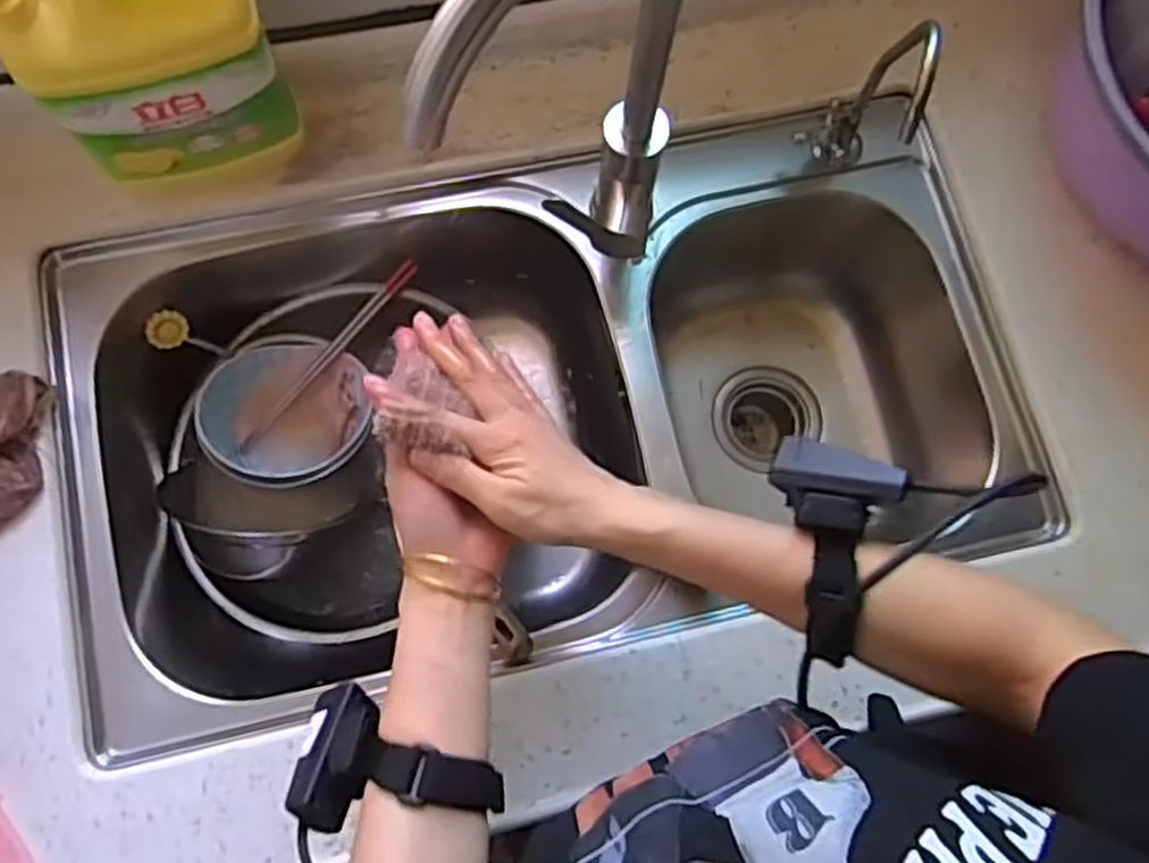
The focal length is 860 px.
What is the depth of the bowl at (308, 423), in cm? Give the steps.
Edges: (192, 415), (371, 415)
True size ≈ 15.9 cm
Size in pixels = 371 - 192 = 179 px
Depth = focal length · true size / size in pixels = 860 · 15.9 / 179 = 76.4 cm
